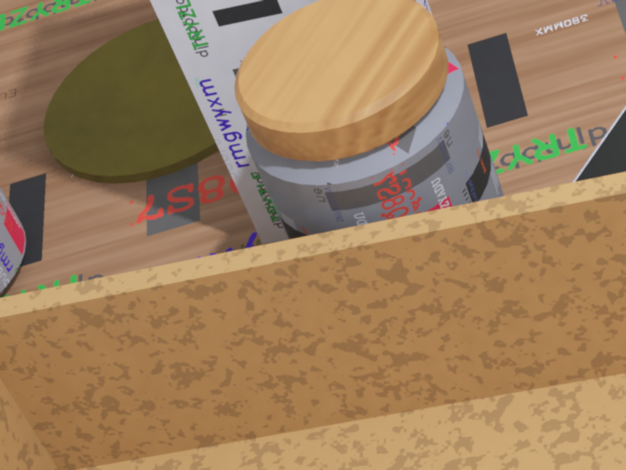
- lens-to-point (437, 182) distance: 55 centimeters.
- point (192, 103) distance to camera: 74 centimeters.
- point (33, 363) depth: 58 centimeters.
- sensor-to-point (385, 367) distance: 58 centimeters.
- camera-to-point (451, 81) distance: 56 centimeters.
- point (483, 208) z distance from camera: 54 centimeters.
- point (99, 465) z distance from camera: 61 centimeters.
- line length point (483, 208) to point (33, 363): 15 centimeters.
